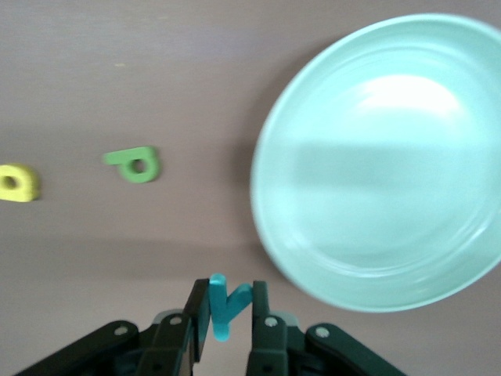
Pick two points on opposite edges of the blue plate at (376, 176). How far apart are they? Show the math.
Real size ~ 19.5 cm
Edge pixels: (376, 23), (376, 311)
Apparent size = 311 - 23 = 288 px
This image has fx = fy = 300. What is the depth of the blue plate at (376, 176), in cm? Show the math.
Distance from the camera = focal length * real size / apparent size = 300 * 19.5 / 288 = 20.3 cm
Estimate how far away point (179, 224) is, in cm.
22.4
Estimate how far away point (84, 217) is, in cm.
21.9
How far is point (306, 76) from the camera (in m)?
0.178
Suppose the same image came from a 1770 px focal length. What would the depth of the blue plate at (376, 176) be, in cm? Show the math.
Distance from the camera = focal length * real size / apparent size = 1770 * 19.5 / 288 = 119.8 cm
